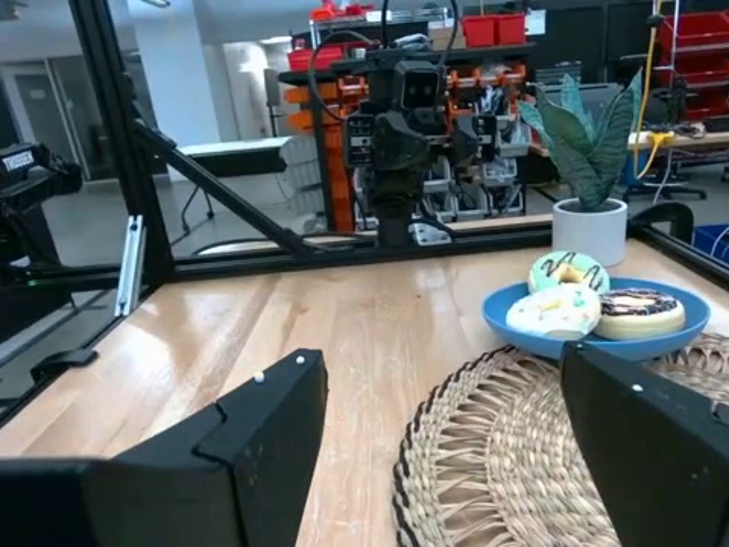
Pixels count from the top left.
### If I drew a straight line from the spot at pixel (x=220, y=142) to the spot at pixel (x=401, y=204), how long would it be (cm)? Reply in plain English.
Straight line: 479.3 centimetres.

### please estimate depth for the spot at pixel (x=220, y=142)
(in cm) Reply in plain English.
Roughly 510.5 centimetres from the viewpoint.

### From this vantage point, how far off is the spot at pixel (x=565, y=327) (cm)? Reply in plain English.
That's 39.5 centimetres.

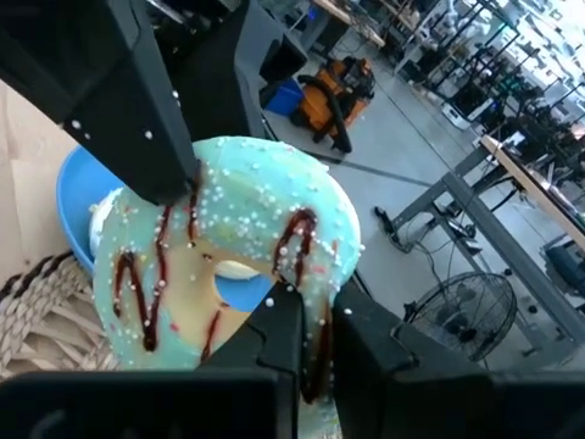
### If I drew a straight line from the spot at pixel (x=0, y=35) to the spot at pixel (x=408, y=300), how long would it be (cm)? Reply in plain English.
Straight line: 241.0 centimetres.

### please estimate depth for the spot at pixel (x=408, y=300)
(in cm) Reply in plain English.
Roughly 232.5 centimetres from the viewpoint.

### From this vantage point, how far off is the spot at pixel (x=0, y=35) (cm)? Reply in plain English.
That's 9.1 centimetres.

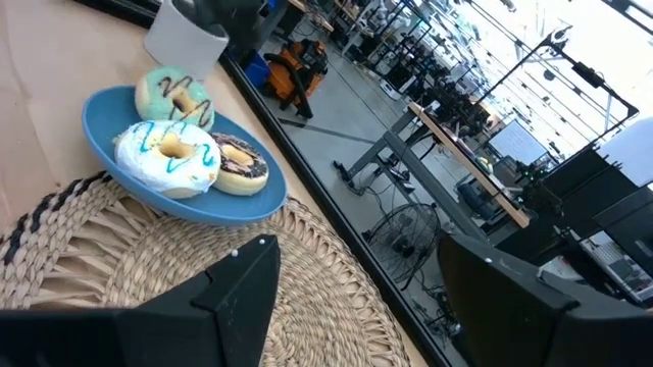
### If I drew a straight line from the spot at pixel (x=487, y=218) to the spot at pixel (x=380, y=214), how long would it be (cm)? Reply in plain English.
Straight line: 123.4 centimetres.

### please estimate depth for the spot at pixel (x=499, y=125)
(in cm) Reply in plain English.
Roughly 329.4 centimetres from the viewpoint.

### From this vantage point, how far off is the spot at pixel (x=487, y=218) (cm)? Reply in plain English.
That's 330.0 centimetres.

